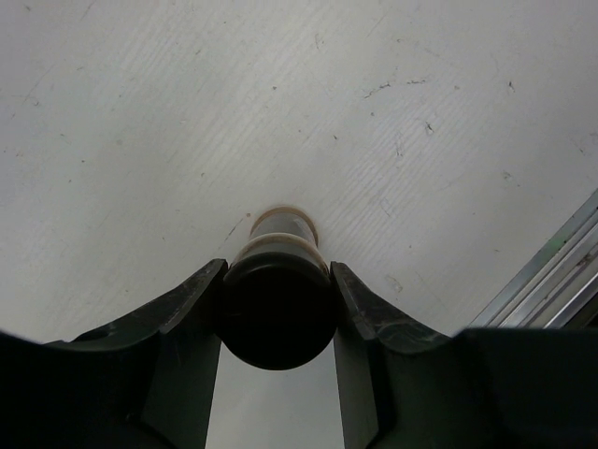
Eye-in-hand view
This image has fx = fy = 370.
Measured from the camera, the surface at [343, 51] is 19.9 centimeters away.
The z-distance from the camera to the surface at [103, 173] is 20.9 centimeters.
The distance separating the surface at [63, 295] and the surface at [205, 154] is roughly 12.4 centimeters.
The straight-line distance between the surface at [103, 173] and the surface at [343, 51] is 15.1 centimeters.
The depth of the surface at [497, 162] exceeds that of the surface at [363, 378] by 13.4 centimeters.
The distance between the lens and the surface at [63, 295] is 22.2 centimeters.
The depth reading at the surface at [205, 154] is 20.8 centimeters.
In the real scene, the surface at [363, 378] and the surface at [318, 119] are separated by 15.7 centimeters, point to point.
